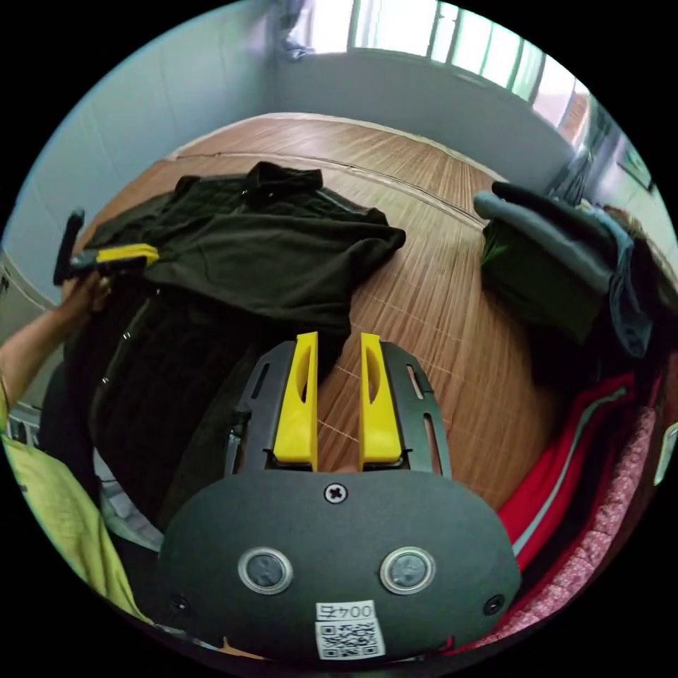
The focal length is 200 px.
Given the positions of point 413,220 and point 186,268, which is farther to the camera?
point 413,220

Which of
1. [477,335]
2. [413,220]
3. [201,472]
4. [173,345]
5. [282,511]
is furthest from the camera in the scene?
[413,220]

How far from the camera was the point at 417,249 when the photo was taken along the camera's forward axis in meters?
0.318

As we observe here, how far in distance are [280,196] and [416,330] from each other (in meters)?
0.364

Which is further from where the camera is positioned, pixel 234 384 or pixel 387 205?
pixel 387 205

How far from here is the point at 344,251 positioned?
278mm

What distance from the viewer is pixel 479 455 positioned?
0.215m

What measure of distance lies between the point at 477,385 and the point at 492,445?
9.9cm

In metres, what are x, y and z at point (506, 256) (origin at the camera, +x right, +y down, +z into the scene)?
(0.291, -0.160, 0.251)

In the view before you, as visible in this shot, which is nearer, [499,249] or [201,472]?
[201,472]

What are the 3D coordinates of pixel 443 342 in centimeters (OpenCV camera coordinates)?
(14.9, -0.6, 26.3)

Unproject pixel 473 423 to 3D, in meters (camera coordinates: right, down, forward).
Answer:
(0.187, 0.108, 0.229)

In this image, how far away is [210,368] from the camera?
220 mm

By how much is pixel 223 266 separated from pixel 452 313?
36.8cm

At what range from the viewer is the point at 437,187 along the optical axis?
410 mm

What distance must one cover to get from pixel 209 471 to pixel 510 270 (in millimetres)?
549

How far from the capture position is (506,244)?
25.0 cm

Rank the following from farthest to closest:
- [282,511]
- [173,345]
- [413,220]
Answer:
[413,220] > [173,345] > [282,511]

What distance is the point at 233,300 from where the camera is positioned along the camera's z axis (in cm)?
24.6

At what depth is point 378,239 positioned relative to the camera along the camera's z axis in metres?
0.279

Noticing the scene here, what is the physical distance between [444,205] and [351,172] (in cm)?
25.2

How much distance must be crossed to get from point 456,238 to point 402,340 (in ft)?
0.937

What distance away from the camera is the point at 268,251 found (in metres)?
0.272
